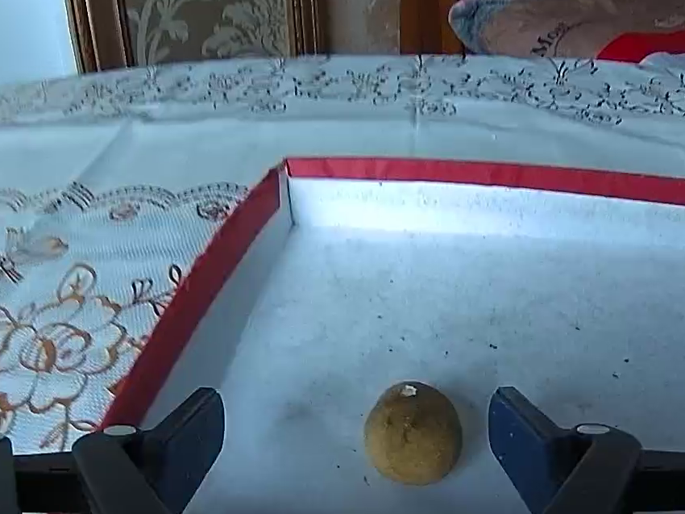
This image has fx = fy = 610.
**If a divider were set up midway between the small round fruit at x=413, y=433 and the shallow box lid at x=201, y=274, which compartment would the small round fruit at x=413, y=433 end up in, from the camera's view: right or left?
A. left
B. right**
B

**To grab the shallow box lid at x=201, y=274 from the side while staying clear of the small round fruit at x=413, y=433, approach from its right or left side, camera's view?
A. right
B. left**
B

